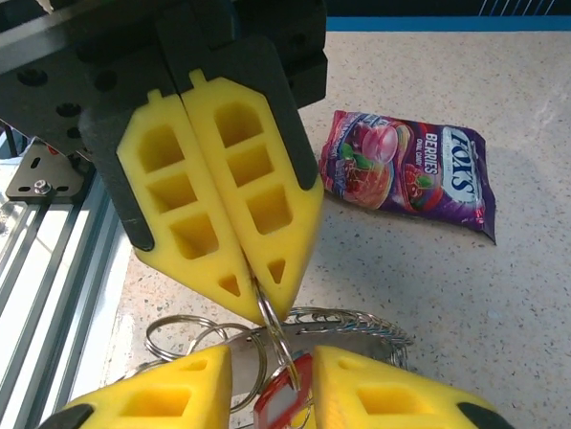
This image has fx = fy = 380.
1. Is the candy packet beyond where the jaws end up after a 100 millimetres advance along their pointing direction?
Yes.
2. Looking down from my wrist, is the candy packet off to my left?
No.
